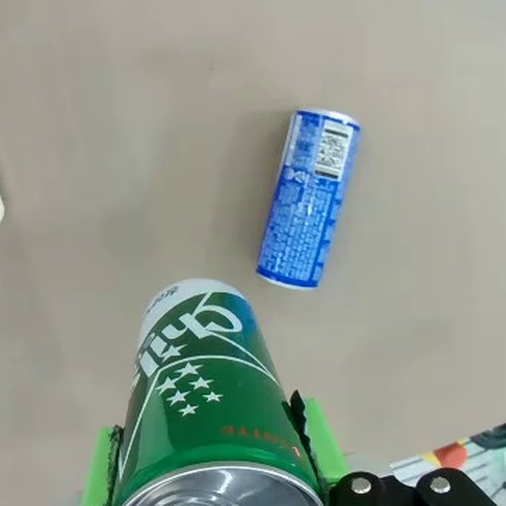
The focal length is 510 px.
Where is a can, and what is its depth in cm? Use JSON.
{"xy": [322, 137], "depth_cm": 33.9}
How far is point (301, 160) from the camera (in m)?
0.350
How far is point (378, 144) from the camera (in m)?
0.390
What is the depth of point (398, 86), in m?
0.375
